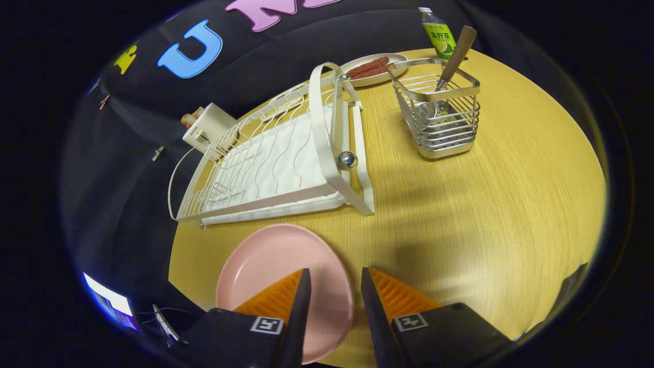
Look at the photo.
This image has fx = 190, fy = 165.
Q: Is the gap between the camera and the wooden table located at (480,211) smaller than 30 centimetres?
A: Yes
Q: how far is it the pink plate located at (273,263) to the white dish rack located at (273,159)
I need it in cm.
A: Somewhere around 22.3 centimetres.
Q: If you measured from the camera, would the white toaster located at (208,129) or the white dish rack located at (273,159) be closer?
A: The white dish rack is in front.
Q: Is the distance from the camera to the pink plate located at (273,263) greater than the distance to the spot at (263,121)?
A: No
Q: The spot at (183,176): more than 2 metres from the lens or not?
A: No
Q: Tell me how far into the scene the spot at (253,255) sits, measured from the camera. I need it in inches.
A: That's 9.3 inches.
